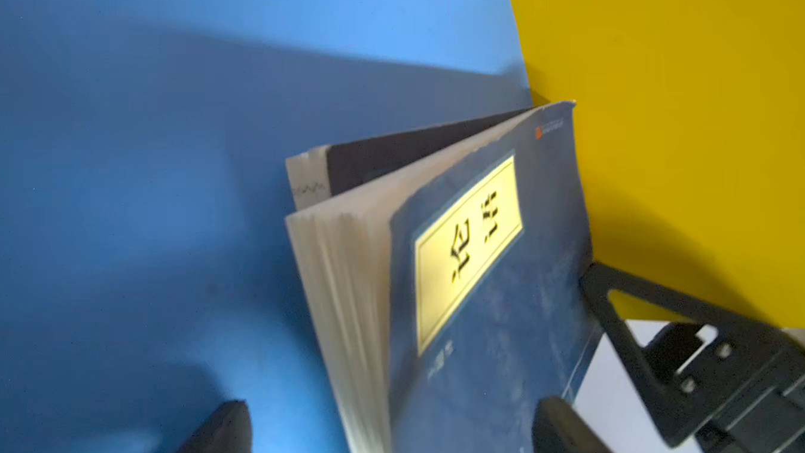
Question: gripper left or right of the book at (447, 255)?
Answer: left

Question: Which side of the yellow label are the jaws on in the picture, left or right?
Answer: left

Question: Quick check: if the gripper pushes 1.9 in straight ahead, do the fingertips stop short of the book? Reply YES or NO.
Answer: NO

